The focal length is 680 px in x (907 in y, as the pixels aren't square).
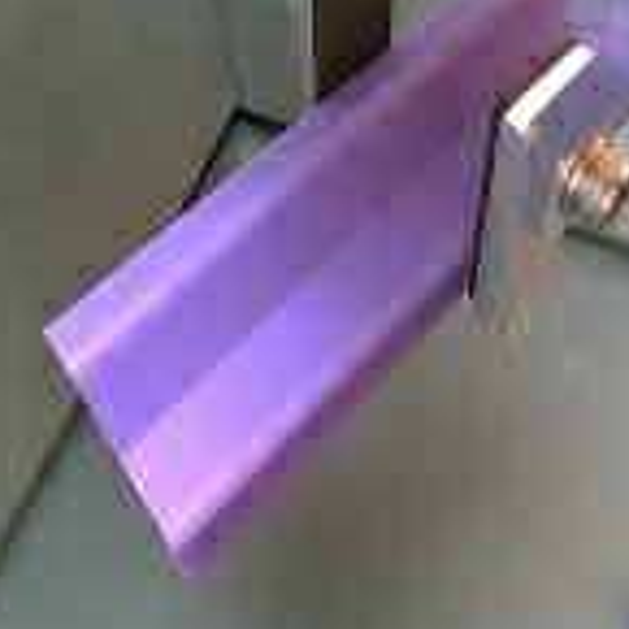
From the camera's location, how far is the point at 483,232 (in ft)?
0.41

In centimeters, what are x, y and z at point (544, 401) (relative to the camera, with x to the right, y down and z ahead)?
(10.7, 3.0, 30.7)

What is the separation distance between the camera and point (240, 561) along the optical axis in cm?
28.0

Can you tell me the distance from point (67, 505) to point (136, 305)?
0.654 feet

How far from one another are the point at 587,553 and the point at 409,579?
7.5 centimetres

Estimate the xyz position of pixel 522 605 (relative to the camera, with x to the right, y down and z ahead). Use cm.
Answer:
(8.4, 8.8, 26.4)

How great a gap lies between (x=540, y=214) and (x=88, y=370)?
0.266 feet

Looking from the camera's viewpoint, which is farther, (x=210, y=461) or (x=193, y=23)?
(x=193, y=23)

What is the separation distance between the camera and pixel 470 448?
0.977ft

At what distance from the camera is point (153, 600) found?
0.28 m

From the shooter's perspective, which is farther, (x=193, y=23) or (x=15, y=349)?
(x=193, y=23)

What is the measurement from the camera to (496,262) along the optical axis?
0.414 feet

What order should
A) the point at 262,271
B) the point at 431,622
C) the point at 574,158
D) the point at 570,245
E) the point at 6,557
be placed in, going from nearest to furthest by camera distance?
the point at 574,158 < the point at 262,271 < the point at 431,622 < the point at 6,557 < the point at 570,245

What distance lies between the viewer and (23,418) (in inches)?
11.62

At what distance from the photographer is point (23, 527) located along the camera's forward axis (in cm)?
29.3

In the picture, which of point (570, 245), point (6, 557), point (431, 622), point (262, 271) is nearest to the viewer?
point (262, 271)

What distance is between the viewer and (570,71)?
4.38 inches

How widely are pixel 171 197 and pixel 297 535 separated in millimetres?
153

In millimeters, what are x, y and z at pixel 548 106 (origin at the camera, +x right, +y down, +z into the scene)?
(39, -26, 111)

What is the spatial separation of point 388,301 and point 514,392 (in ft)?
0.65

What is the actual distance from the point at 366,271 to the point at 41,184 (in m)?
0.22

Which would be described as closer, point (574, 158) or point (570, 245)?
point (574, 158)

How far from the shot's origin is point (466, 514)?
0.28 metres
